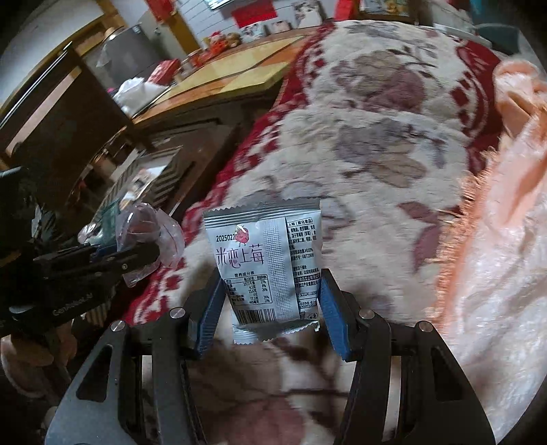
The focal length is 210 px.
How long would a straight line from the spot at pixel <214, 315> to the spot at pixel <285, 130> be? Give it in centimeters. Approx. 29.2 centimeters.
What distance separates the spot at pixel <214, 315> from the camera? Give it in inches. Approx. 3.5 inches.
